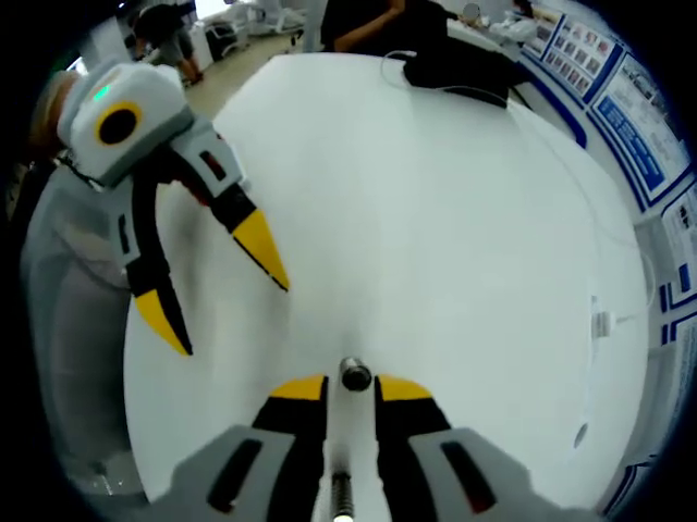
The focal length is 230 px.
[INFO] deeper object, the spot at pixel (x=373, y=411) vs the spot at pixel (x=163, y=206): The spot at pixel (x=163, y=206).
[INFO] deeper object, the spot at pixel (x=303, y=144) vs the spot at pixel (x=277, y=227): The spot at pixel (x=303, y=144).
[INFO] the spot at pixel (x=429, y=240) distance to camera: 0.195 m.
[INFO] estimated 3D distance, the spot at pixel (x=269, y=169) to the spot at pixel (x=373, y=411): 0.242 m.
[INFO] distance the spot at pixel (x=429, y=240) to the spot at pixel (x=163, y=206): 0.290 m.
[INFO] sensor-to-spot at pixel (x=427, y=270) distance: 0.187 m.
[INFO] the spot at pixel (x=269, y=169) depth: 0.211 m.
